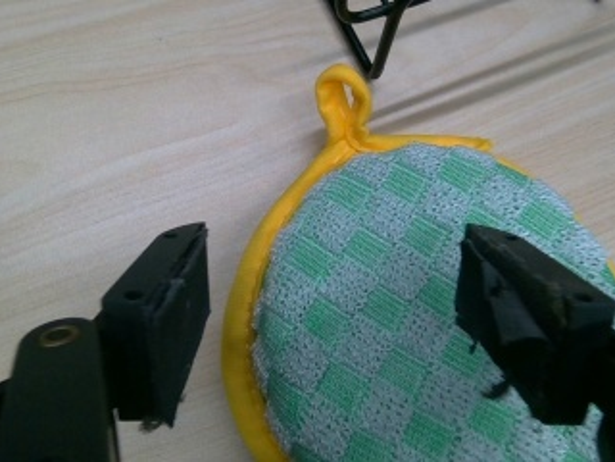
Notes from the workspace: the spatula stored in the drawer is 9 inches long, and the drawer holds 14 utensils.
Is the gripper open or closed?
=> Open
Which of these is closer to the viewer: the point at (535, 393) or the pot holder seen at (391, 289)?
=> the point at (535, 393)
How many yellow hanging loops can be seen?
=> Just one
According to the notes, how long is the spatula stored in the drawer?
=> The spatula in the drawer is 9 inches long.
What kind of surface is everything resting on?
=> Things are resting on a light, wood-grained surface.
